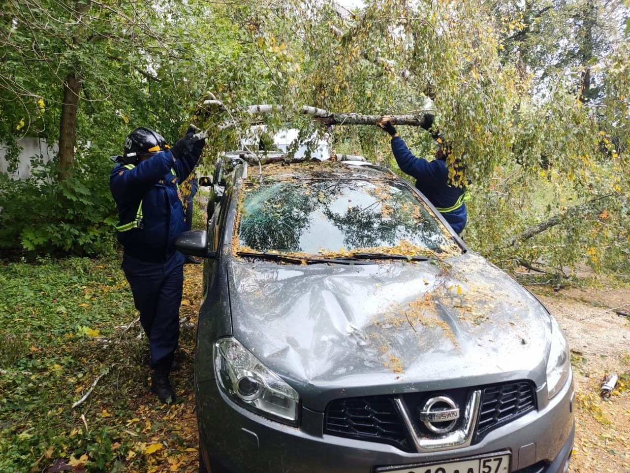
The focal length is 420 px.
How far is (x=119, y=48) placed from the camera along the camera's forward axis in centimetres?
552

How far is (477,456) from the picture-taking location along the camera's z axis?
1.72 meters

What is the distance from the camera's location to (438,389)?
1.75m

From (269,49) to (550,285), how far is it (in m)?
6.90

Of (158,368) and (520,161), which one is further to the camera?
(520,161)

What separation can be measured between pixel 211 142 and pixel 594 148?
13.1ft

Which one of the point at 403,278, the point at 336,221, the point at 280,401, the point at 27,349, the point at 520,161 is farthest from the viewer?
the point at 520,161

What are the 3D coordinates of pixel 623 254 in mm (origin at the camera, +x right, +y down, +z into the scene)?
(4956, 288, 6809)

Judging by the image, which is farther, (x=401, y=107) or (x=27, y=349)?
(x=401, y=107)

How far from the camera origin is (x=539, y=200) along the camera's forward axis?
7621 mm

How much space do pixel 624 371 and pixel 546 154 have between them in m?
2.26

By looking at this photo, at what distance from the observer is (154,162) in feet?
9.52

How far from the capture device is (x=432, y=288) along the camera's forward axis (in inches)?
94.5

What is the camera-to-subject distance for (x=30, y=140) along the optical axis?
773 centimetres

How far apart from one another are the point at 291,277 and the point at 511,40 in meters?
20.5

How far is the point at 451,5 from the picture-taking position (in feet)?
14.0

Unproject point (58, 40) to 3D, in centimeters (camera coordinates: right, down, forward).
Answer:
(-315, -240, 521)

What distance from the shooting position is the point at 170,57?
222 inches

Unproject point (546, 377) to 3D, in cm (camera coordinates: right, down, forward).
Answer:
(106, 65, 195)

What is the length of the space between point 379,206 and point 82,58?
418 cm

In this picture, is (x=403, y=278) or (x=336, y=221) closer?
(x=403, y=278)

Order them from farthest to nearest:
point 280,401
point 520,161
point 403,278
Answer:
point 520,161 → point 403,278 → point 280,401

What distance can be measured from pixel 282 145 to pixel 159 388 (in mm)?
8193
